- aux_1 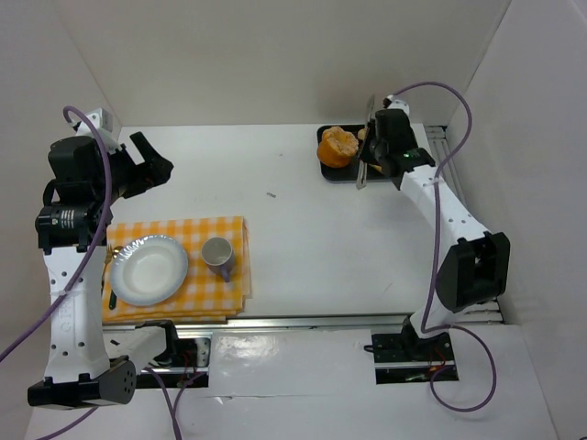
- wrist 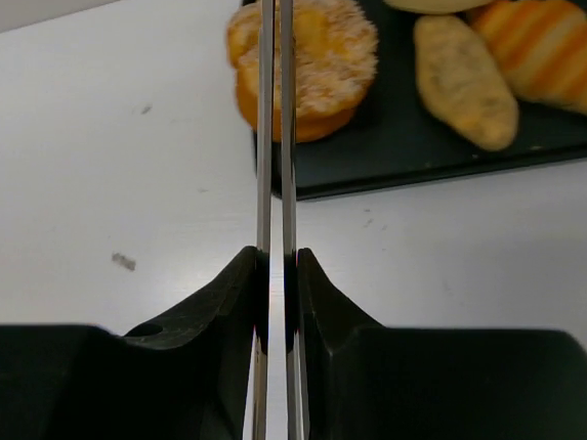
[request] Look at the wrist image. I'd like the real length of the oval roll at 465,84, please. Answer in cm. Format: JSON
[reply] {"estimate_cm": 13.1}
